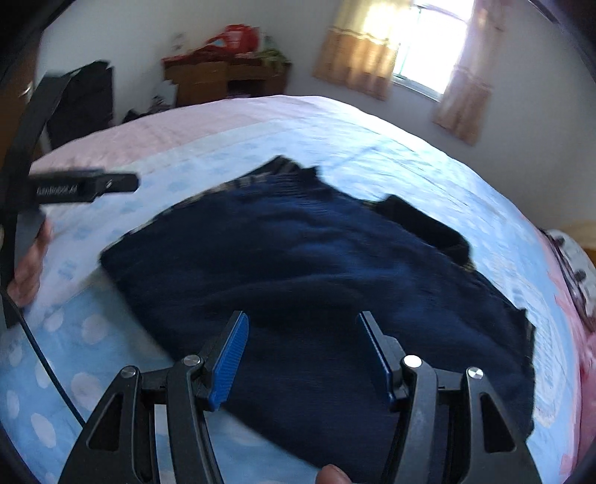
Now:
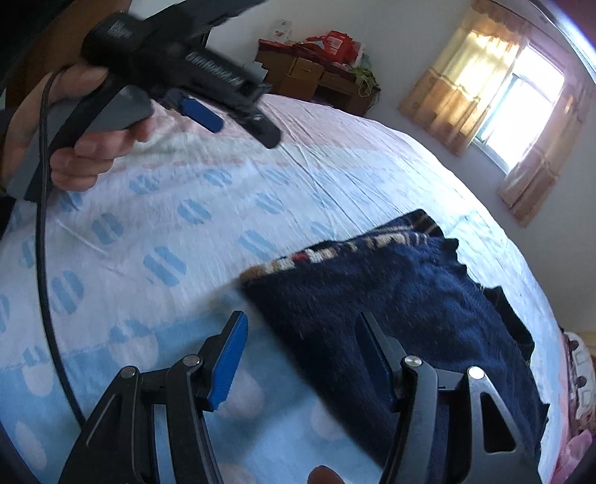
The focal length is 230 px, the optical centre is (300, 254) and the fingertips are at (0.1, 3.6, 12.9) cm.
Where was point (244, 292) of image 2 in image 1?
[105, 268]
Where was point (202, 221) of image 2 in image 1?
[86, 236]
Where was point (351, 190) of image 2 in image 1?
[214, 166]
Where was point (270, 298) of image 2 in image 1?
[120, 272]
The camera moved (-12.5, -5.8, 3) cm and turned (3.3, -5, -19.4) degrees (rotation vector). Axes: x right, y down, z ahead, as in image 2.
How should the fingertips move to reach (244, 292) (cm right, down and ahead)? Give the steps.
Match in image 1: (105, 268)
Lens distortion: too large to triangulate
Depth by eye ≈ 13.8 cm
Right of the camera = (x - centre x) · depth / focal length = (244 - 300) · 13.8 / 230 = -3.4 cm
Down from the camera = (y - centre y) · depth / focal length = (292 - 254) · 13.8 / 230 = 2.3 cm
From the fingertips = (right, down, depth) - fingertips = (-3.4, 2.3, 13.8) - (0.1, 3.6, 12.9) = (-3.5, -1.3, 0.9) cm
Between the fingers? maybe
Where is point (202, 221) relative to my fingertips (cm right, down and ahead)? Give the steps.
Match in image 1: (86, 236)
Lens distortion: too large to triangulate
Depth by eye ≈ 15.8 cm
Right of the camera ≈ -7.3 cm
Down from the camera ≈ -2.4 cm
From the fingertips = (right, down, depth) - fingertips = (-7.3, -2.4, 15.8) - (0.1, 3.6, 12.9) = (-7.4, -6.0, 2.9) cm
Between the fingers? no
